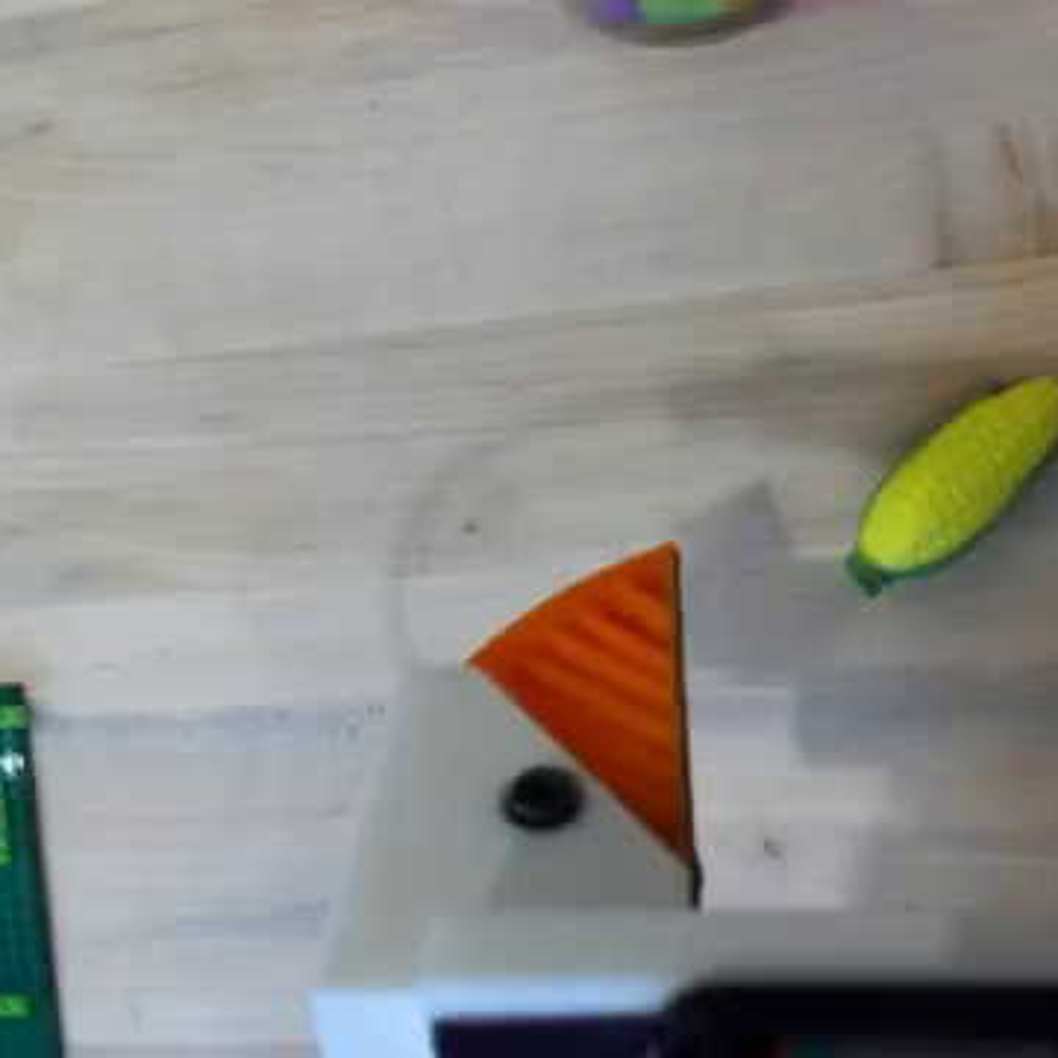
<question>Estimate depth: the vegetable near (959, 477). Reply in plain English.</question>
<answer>The vegetable near (959, 477) sits 34.3 centimetres from the camera.</answer>
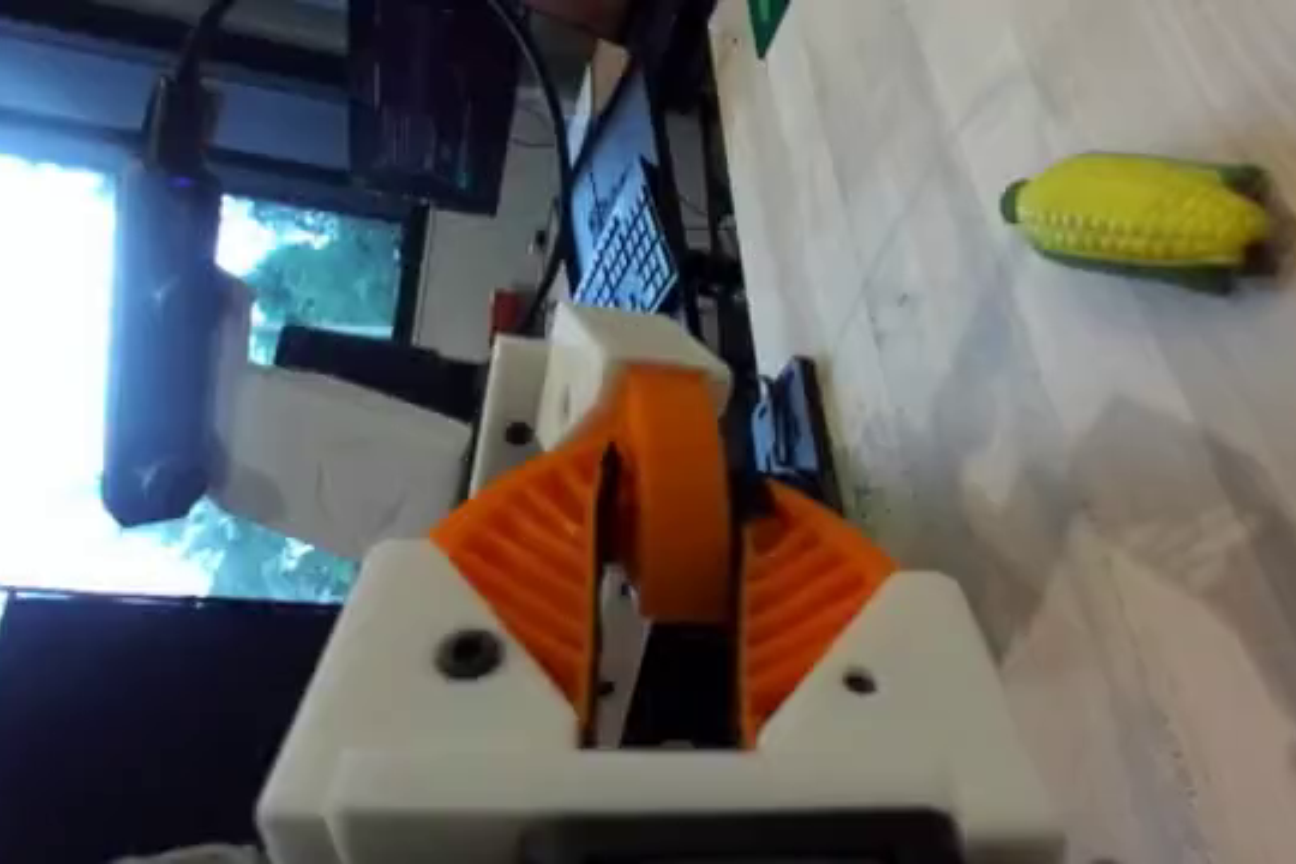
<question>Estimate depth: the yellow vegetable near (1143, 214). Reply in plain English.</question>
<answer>The yellow vegetable near (1143, 214) sits 24.3 centimetres from the camera.</answer>
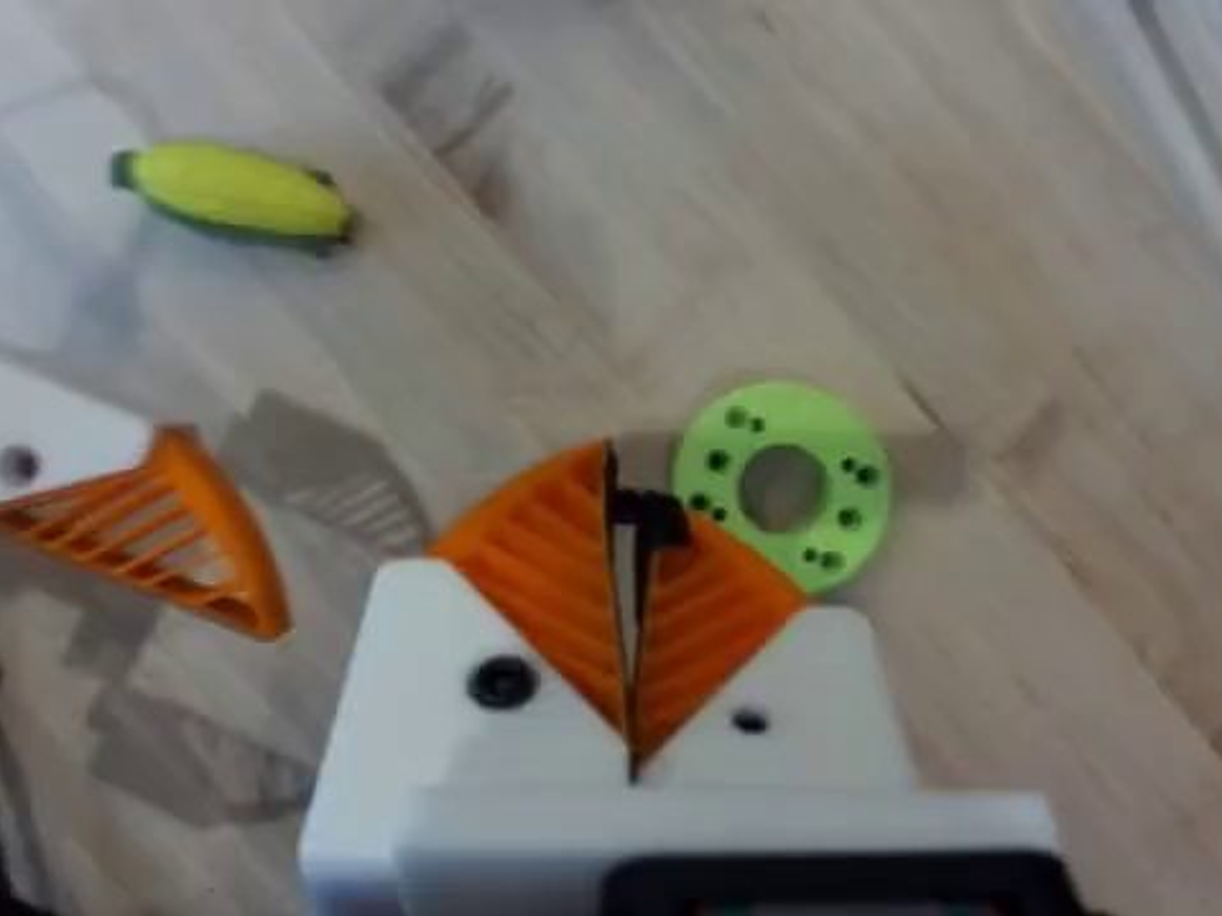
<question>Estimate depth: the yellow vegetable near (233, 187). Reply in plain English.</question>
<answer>The yellow vegetable near (233, 187) sits 36.8 centimetres from the camera.</answer>
